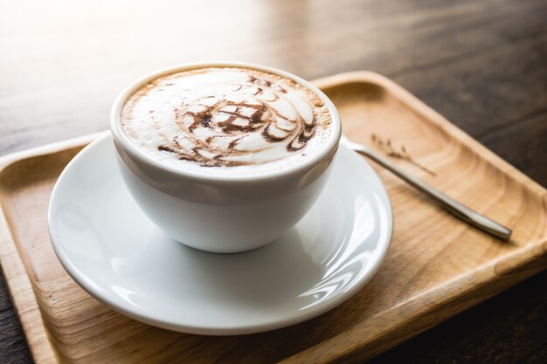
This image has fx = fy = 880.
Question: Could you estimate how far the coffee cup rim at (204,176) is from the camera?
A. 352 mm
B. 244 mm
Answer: A.

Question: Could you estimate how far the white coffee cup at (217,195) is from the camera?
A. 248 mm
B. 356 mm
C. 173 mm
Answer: B.

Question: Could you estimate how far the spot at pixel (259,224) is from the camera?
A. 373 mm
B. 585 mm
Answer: A.

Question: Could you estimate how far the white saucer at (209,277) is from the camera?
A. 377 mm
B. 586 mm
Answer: A.

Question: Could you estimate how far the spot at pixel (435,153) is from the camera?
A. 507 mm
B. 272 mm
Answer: A.

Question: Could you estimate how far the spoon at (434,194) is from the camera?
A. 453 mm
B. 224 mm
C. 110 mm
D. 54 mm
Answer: A.

